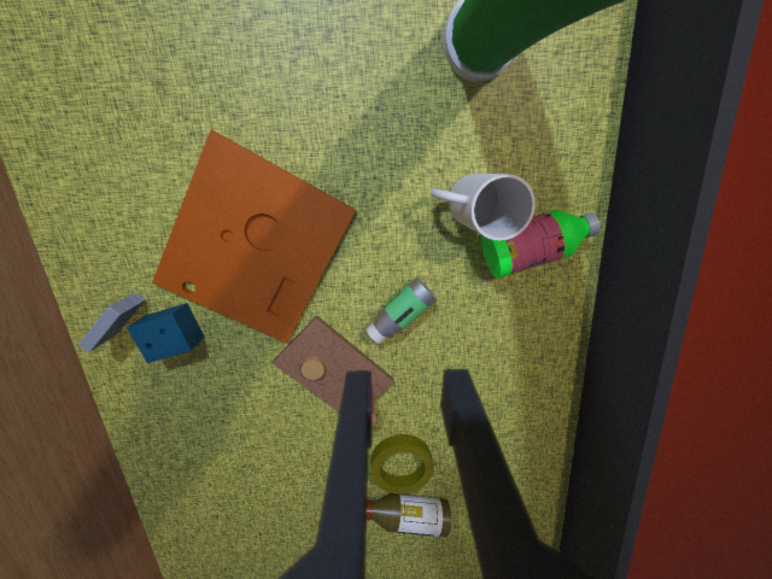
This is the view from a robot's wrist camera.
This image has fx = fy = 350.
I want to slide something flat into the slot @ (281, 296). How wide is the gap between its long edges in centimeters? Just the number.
1.8
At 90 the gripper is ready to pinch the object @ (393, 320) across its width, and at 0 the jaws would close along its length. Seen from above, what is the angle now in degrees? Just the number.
43
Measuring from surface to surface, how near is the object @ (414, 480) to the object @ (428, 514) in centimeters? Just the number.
0.9
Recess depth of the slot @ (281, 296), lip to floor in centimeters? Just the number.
0.6
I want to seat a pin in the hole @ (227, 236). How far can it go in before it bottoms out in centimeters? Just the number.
0.5
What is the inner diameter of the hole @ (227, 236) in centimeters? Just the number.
1.7
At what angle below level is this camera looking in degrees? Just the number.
71
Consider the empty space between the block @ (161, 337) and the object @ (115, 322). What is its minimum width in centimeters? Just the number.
1.2
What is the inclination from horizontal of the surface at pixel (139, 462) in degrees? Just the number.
0
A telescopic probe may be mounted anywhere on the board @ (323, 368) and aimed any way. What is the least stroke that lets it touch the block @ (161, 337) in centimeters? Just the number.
10.5
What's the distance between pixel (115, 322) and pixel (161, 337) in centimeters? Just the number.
5.5
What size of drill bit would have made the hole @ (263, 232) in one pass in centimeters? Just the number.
5.0
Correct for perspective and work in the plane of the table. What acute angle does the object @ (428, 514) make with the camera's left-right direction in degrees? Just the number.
12
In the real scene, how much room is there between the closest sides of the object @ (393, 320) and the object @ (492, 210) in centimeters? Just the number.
9.4
